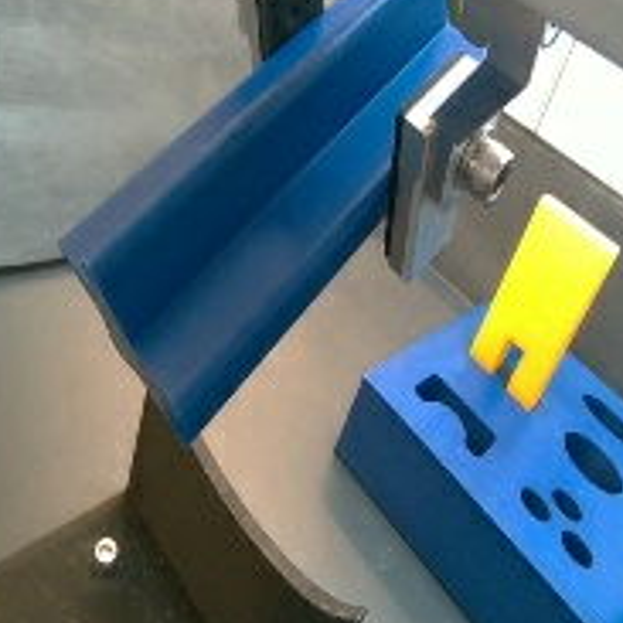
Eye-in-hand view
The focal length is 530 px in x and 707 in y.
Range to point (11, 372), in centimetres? Maybe 29.3 cm.
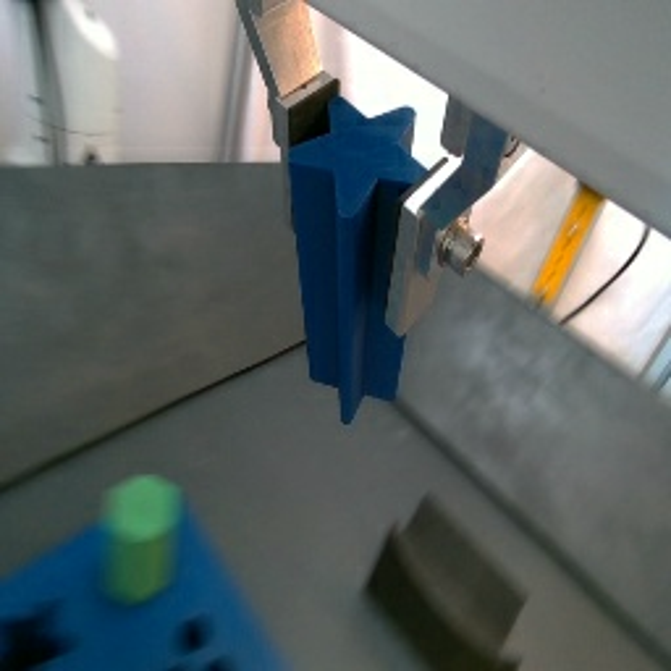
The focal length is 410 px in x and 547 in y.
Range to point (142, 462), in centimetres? Maybe 40.8 cm.
